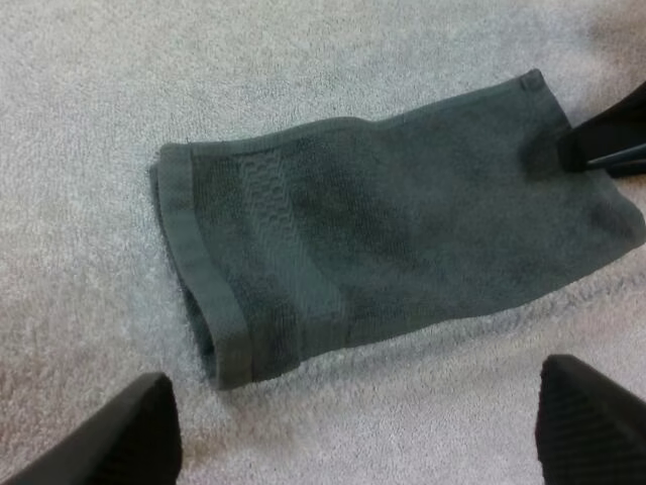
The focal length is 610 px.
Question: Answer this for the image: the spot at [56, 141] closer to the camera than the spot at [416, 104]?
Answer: yes

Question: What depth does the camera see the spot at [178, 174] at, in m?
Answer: approx. 0.335 m

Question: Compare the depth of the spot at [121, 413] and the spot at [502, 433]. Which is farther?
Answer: the spot at [502, 433]

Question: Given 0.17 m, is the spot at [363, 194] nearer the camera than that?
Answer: no

